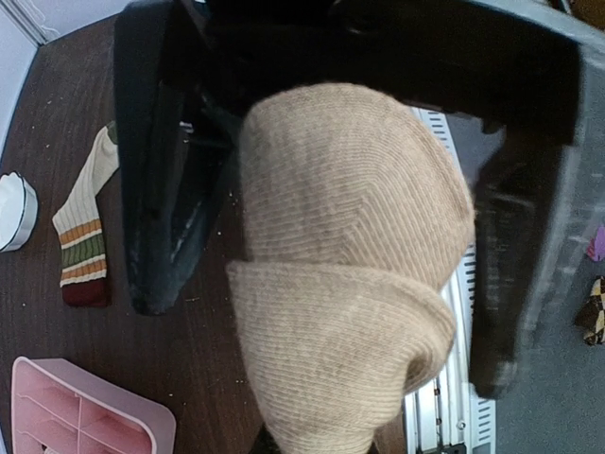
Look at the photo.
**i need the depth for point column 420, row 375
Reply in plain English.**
The estimated depth of point column 420, row 375 from the camera is 6.5 centimetres.

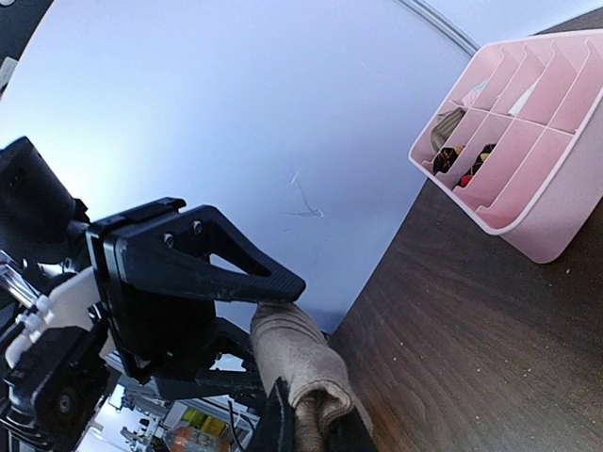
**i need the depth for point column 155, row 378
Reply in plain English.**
The estimated depth of point column 155, row 378 from the camera is 14.2 centimetres.

